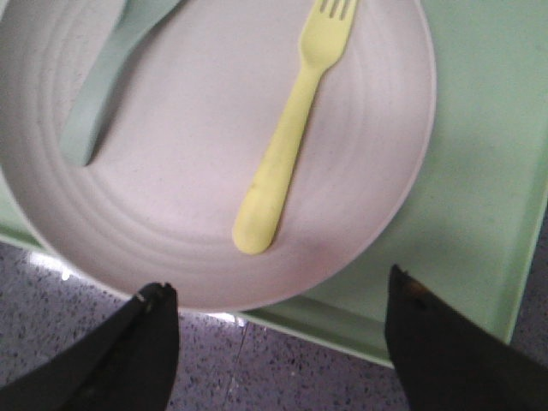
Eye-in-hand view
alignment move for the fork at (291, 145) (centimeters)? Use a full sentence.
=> The in-plane displacement between the gripper axis and the fork at (291, 145) amounts to 0.7cm right and 1.5cm up.
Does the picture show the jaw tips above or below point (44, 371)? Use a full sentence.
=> In the picture, the jaw tips are above point (44, 371).
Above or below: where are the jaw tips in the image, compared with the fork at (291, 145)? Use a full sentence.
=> In the image, the jaw tips are below the fork at (291, 145).
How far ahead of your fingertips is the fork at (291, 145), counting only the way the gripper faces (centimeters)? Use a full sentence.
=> Along where the gripper points, the separation between its tips and the fork at (291, 145) is 13.1cm.
